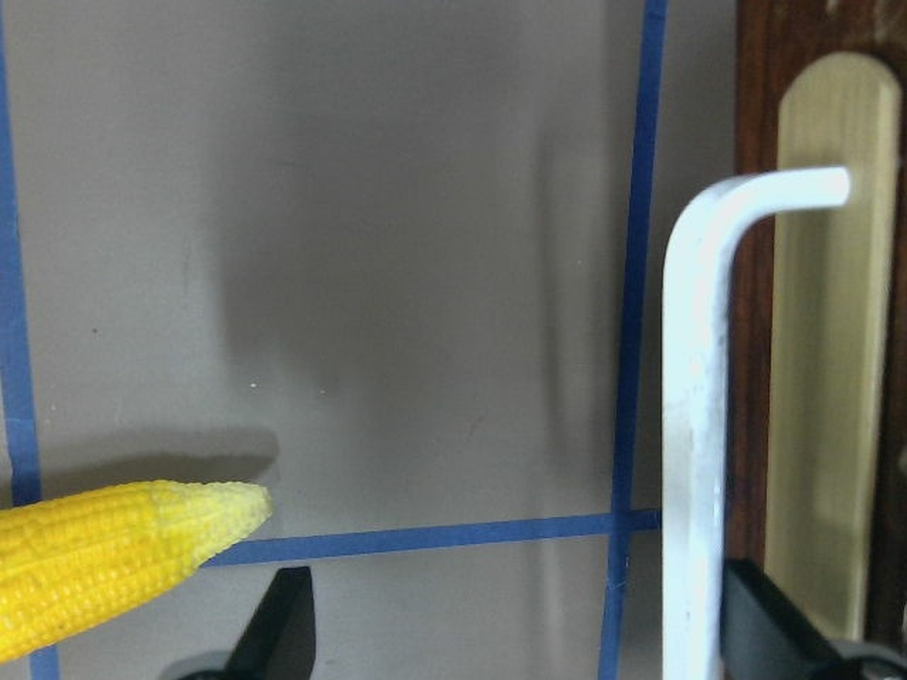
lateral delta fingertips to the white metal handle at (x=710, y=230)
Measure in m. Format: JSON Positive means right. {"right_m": 0.036}
